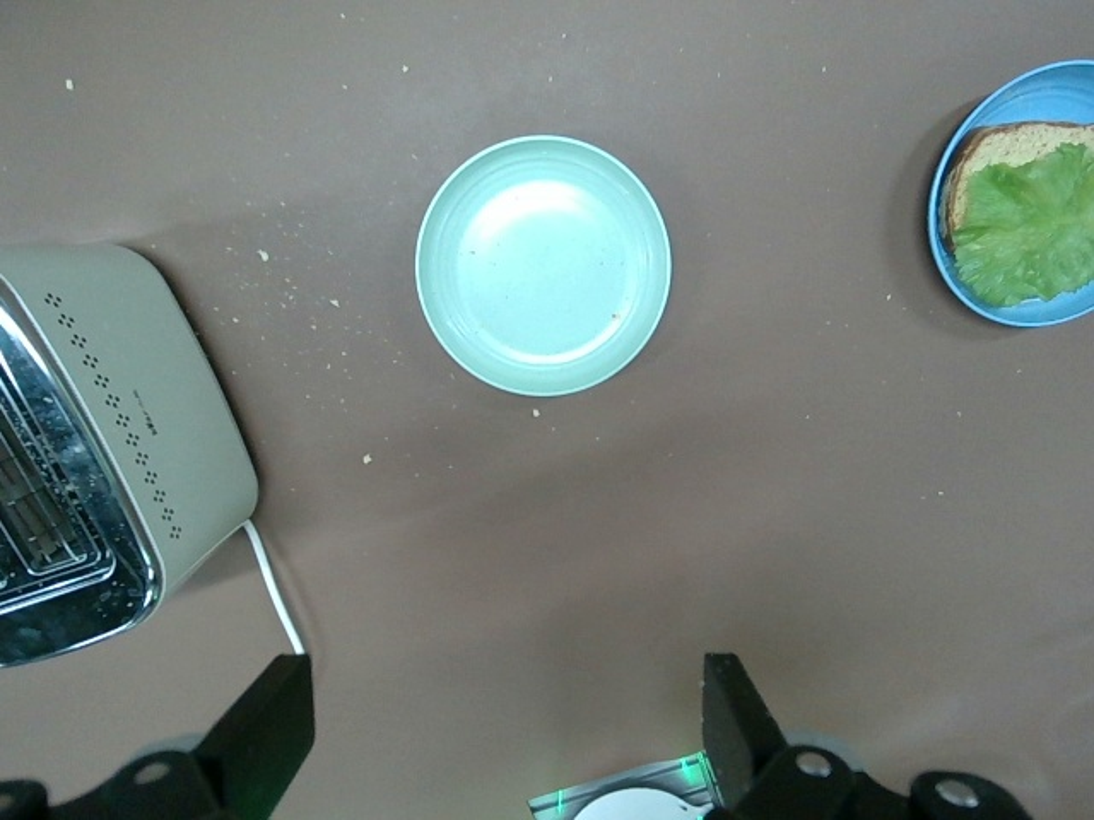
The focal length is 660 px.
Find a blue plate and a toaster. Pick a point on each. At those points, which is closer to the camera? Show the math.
Blue plate: pixel (544, 260), depth ≈ 52.7 cm
Toaster: pixel (127, 474), depth ≈ 39.6 cm
Compare the depths: 39.6 < 52.7
Closer: toaster
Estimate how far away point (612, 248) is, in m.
0.524
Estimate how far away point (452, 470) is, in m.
0.574
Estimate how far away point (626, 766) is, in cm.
66.2
